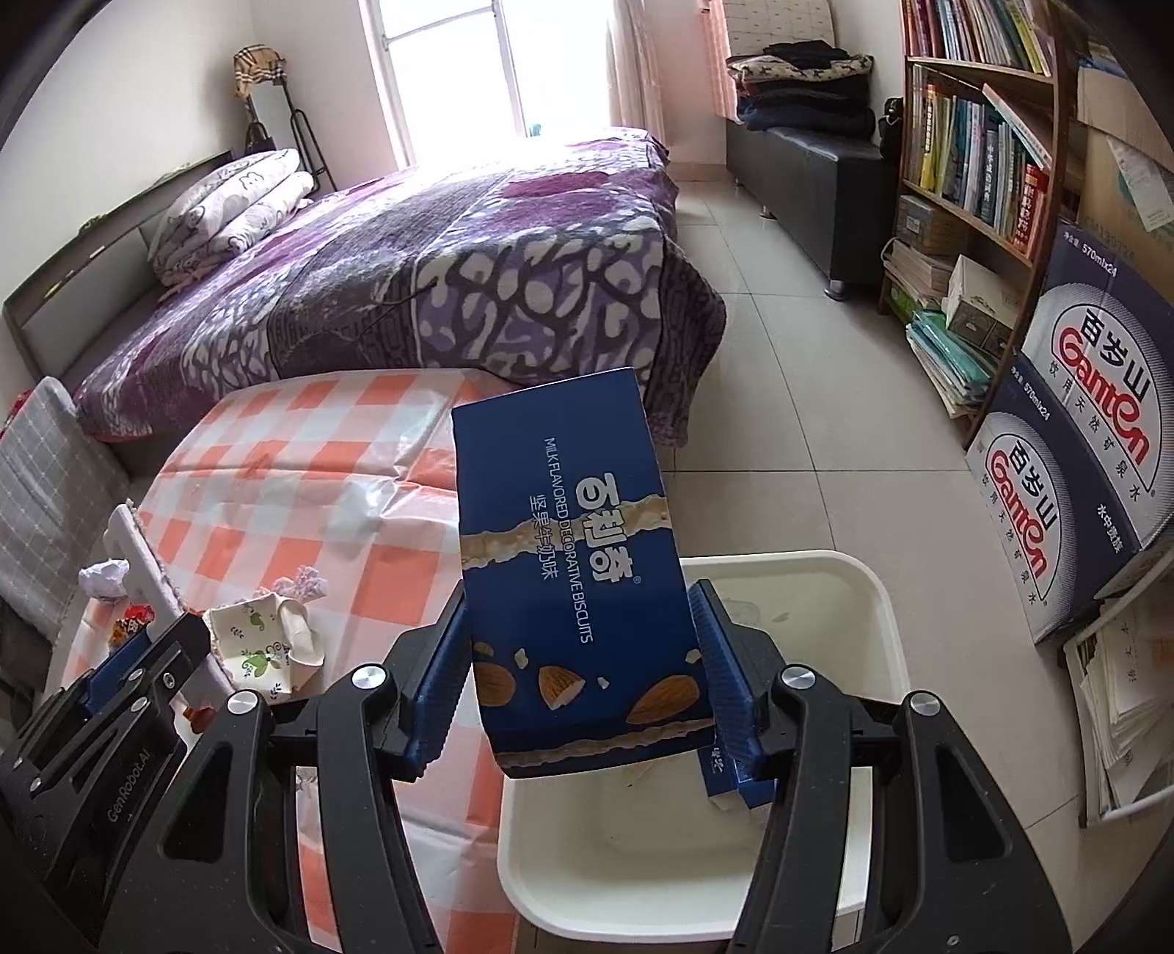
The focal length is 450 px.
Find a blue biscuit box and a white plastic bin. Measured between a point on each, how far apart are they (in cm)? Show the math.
Blue biscuit box: pixel (588, 674), depth ≈ 9.8 cm
White plastic bin: pixel (625, 853), depth ≈ 33.1 cm
Gap in the image plane ≈ 32.4 cm
Depth gap = 33.1 − 9.8 = 23.3 cm
Total distance = √(gap in the image plane² + depth gap²) = √(32.4² + 23.3²) = 39.9 cm
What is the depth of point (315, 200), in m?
1.570
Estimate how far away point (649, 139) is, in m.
1.090
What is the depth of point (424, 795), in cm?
19.0
